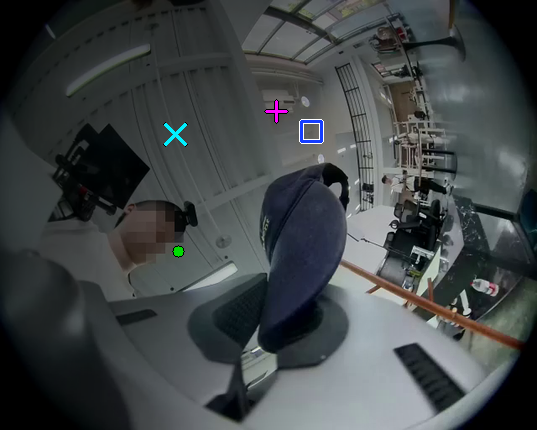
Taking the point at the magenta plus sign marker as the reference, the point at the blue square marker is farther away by 3.9 feet.
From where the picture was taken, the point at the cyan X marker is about 3.6 feet away.
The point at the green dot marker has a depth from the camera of 5.1 feet.
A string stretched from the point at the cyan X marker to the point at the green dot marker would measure 5.0 feet.
